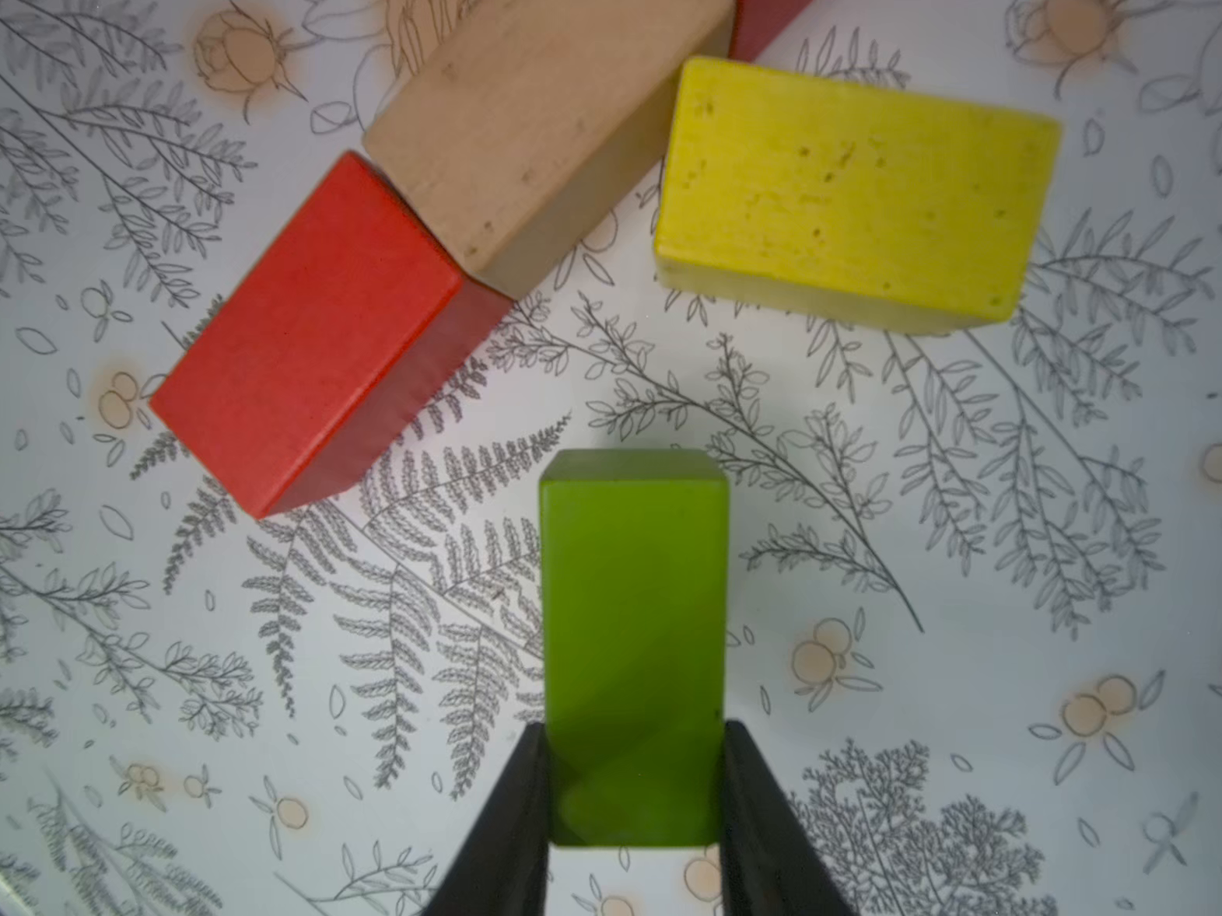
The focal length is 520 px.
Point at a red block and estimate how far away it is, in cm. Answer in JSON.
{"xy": [352, 321], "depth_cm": 9.5}
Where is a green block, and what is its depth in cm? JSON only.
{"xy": [632, 505], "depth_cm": 8.1}
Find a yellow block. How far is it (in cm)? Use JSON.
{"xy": [850, 201], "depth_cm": 8.6}
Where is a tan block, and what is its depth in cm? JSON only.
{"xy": [519, 136], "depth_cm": 8.9}
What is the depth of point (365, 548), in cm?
13.0
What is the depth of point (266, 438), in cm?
9.9
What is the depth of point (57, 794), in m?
0.144
